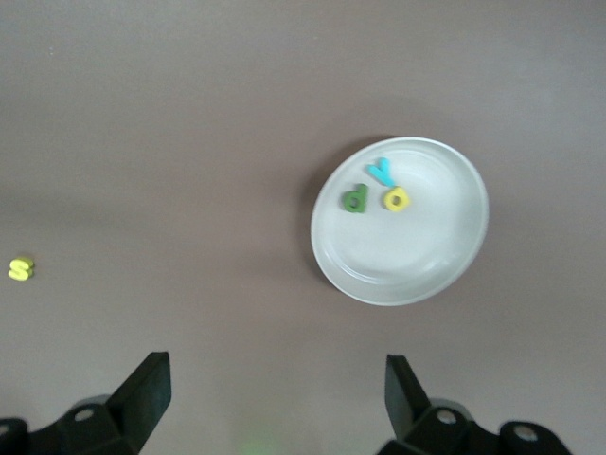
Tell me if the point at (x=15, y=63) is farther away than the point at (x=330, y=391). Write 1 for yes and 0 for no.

0

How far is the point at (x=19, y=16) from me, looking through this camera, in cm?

32.4 cm

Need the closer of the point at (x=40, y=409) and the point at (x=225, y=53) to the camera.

the point at (x=225, y=53)

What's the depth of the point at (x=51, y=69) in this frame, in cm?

34.1 cm

